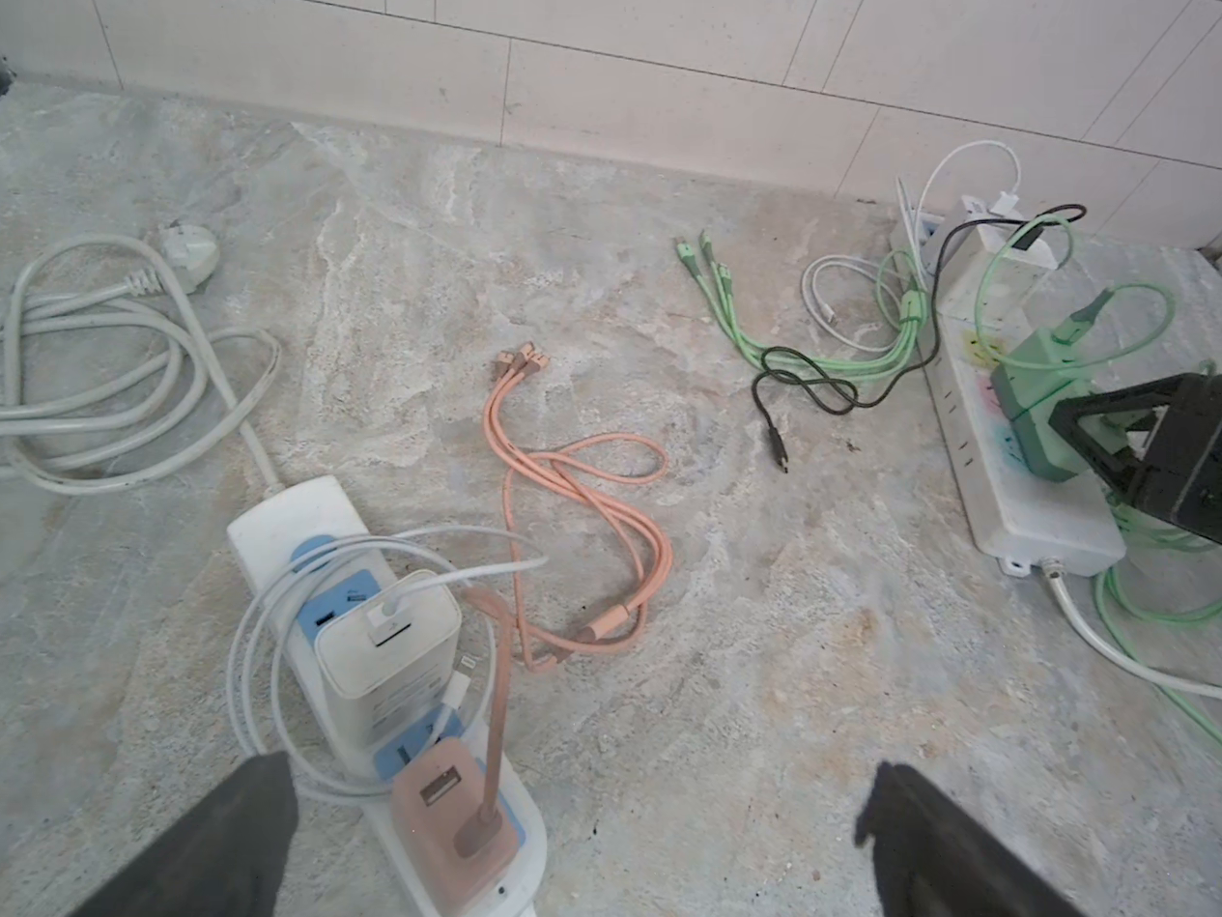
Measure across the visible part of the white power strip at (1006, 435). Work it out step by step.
Physical size ~ 17.0 cm
Endpoints: (962, 321), (1056, 561)
Apparent size = sqrt((1056 - 962)**2 + (561 - 321)**2) = 258 px
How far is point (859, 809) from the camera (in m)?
0.30
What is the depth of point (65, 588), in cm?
28.7
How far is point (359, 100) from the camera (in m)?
0.55
